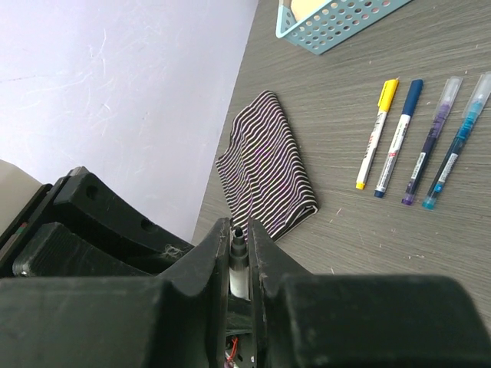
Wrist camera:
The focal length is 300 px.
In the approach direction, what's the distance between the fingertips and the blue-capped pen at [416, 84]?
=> Around 22.5 centimeters
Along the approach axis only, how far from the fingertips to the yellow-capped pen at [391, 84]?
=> Around 24.9 centimeters
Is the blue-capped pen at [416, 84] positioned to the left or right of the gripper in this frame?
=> Right
